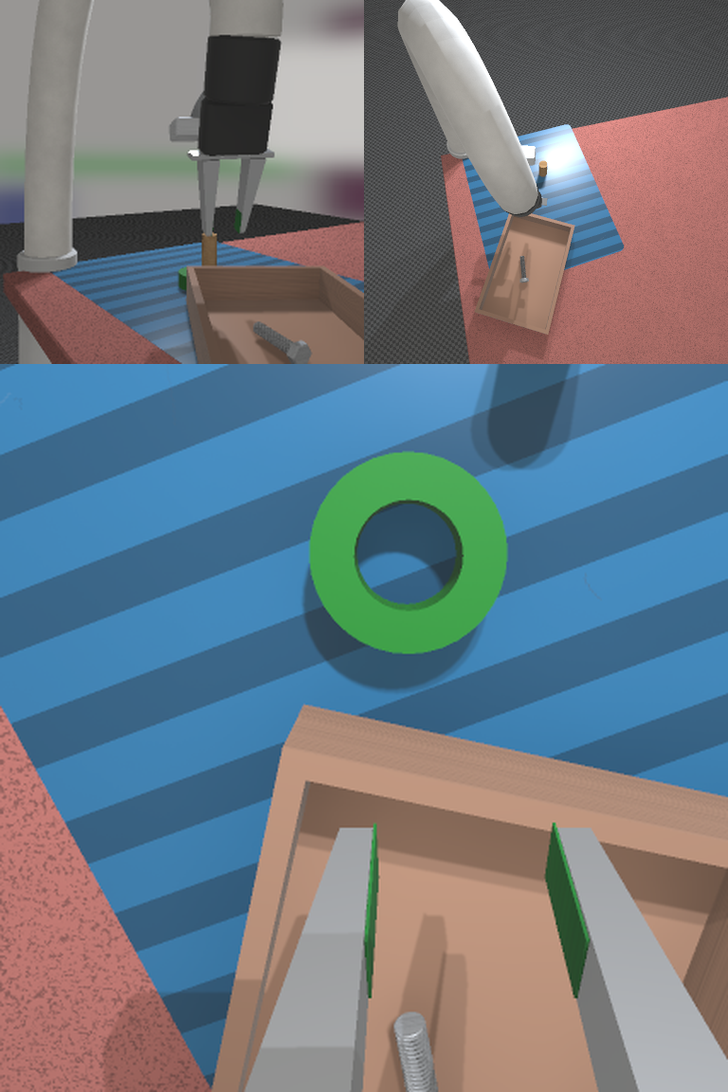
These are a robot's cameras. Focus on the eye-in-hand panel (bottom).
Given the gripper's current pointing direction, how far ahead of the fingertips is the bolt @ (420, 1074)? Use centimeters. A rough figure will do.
3 centimeters
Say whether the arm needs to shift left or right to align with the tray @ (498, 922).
right
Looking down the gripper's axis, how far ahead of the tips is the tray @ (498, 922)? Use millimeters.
57 millimeters
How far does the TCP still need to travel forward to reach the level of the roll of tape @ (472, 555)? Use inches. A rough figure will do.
3 inches
